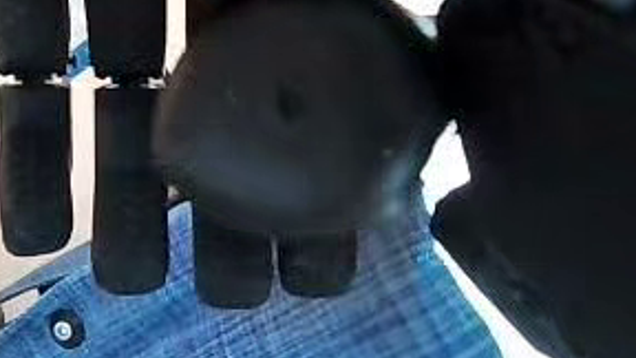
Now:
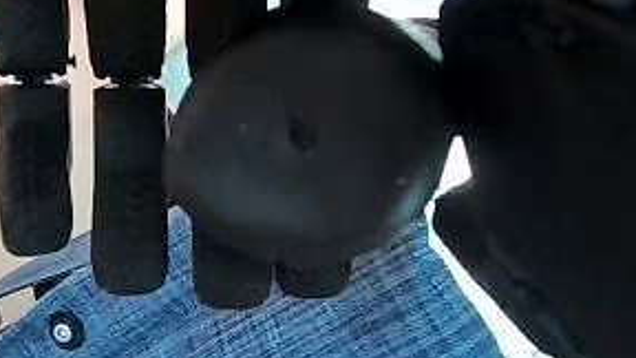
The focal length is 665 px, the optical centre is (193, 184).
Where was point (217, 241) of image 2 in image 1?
on the gripper
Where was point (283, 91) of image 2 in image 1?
moved
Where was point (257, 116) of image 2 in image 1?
moved
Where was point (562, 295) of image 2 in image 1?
on the gripper
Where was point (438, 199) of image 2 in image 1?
on the gripper
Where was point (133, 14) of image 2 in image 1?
on the gripper
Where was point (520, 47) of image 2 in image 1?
on the gripper
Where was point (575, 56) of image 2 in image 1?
on the gripper
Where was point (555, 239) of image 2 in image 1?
on the gripper
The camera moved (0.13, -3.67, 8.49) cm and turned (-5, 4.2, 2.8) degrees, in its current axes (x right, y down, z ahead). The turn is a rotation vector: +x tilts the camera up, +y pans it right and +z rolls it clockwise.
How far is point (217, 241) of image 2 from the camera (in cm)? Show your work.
In image 1: it moves with the camera, so can't triangulate
Estimated depth ~ 9.1 cm
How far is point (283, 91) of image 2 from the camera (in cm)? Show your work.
In image 1: it moved, so can't triangulate
Estimated depth ~ 8.1 cm
